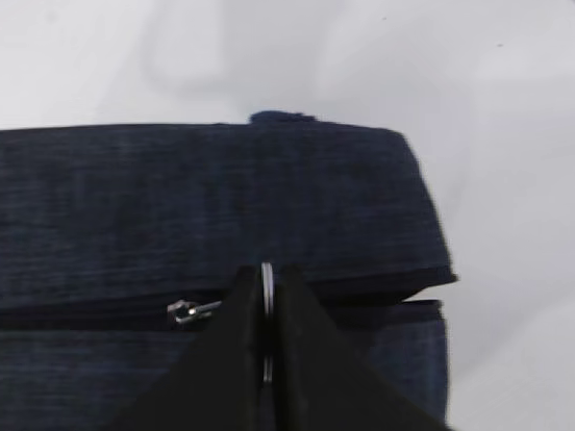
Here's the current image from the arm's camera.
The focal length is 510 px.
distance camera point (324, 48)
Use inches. 14.5 inches
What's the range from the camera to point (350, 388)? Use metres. 0.073 metres
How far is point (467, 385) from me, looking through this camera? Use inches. 11.7 inches
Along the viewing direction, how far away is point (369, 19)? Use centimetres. 36.8 centimetres
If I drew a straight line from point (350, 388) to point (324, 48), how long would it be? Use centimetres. 33.0 centimetres
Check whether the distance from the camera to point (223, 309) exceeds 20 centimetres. No
